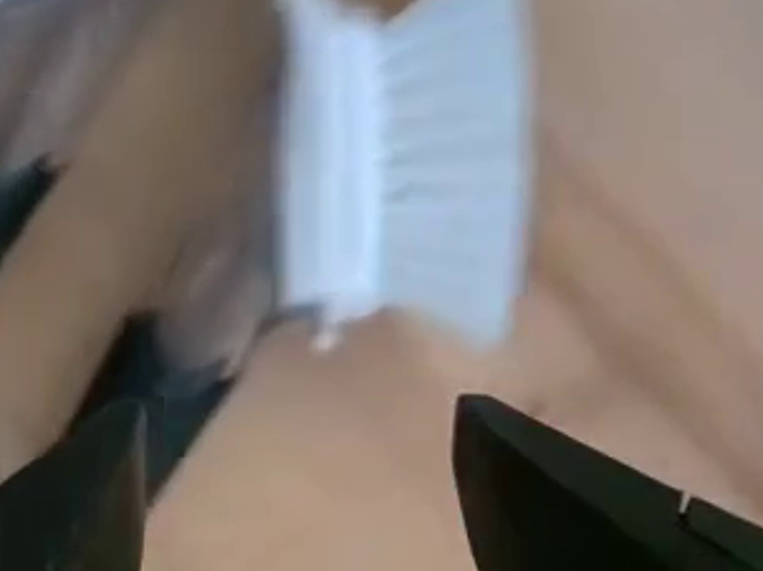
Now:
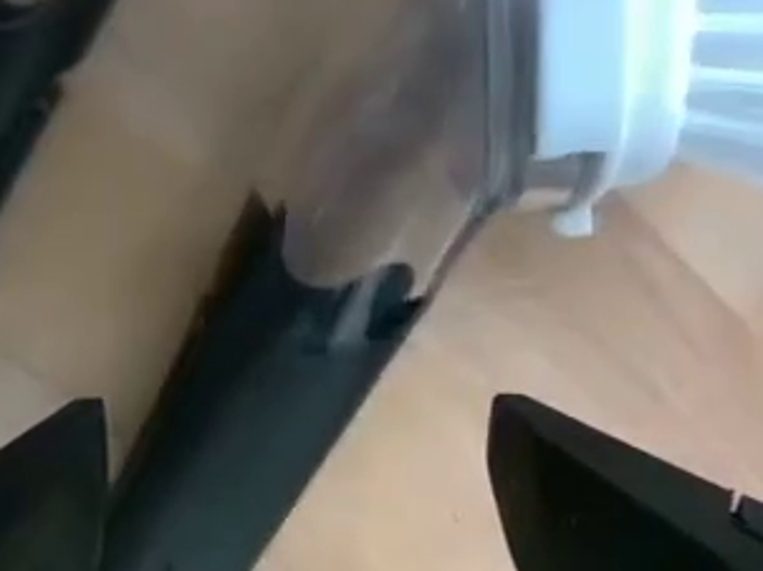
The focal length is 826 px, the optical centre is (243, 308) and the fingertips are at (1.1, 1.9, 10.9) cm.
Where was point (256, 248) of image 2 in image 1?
[135, 342]
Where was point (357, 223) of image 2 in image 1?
[209, 326]
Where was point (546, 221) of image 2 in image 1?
[307, 339]
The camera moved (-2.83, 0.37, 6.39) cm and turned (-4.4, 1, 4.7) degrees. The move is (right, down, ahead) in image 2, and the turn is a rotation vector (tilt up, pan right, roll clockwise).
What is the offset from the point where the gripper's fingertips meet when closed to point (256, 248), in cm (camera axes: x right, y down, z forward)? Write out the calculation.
In image 1: (135, 342)
Lens distortion: small
Without the rotation = (135, 342) rotated by (4.4, -1, -4.7) degrees = (121, 288)
Parallax in x = 121 - 256 = -135 px
Pixels from centre = 121 - 243 = -122 px
Depth = (focal length · move right - pixels from centre · move ahead) / parallax = (826 · (-2.83) - (-122) · 6.39) / (-135) = (-2337.58 - (-779.58)) / (-135) = -1558 / (-135) = 11.5 cm
Right of the camera = (x - centre x) · depth / focal length = (256 - 243) · 11.5 / 826 = 0.2 cm
Down from the camera = (y - centre y) · depth / focal length = (248 - 308) · 11.5 / 826 = -0.8 cm
Offset = (right, down, depth) - fingertips = (0.2, -0.8, 11.5) - (1.1, 1.9, 10.9) = (-0.9, -2.7, 0.6) cm
If I closed now, would that point be between the fingertips? no
